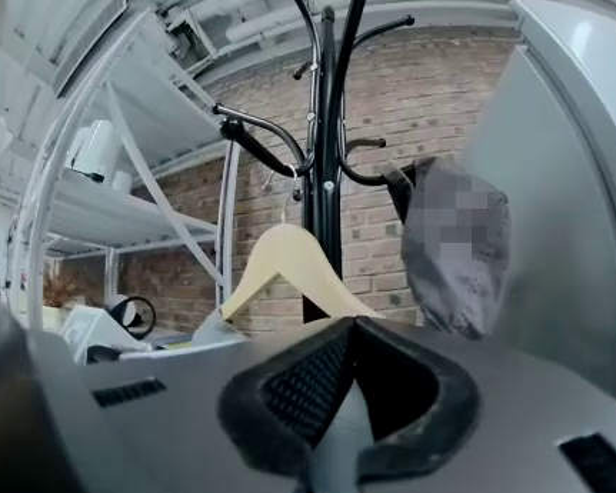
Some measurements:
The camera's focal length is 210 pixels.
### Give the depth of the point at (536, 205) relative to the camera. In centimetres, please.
18.9

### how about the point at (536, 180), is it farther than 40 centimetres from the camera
no

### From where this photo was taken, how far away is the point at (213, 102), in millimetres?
770

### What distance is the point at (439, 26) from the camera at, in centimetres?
70.8

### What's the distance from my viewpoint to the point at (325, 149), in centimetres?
25.1

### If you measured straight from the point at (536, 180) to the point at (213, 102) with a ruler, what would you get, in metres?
1.053

